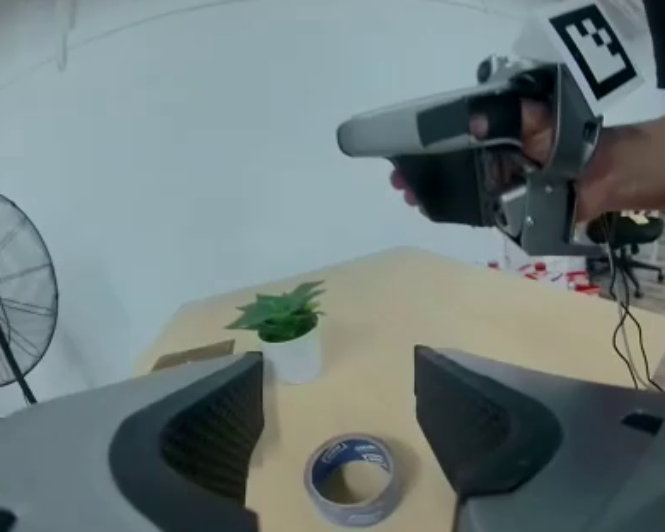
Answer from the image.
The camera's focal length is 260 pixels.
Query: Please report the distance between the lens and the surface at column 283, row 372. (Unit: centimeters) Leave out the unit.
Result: 43.5
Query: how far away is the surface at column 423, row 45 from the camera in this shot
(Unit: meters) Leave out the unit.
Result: 1.063
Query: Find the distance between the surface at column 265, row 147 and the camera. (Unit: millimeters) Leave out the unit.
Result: 1020
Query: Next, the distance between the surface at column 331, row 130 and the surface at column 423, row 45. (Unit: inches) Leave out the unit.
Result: 30.7
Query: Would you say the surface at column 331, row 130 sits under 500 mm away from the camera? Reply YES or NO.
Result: NO
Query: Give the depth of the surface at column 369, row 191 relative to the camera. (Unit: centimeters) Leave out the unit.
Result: 117.8
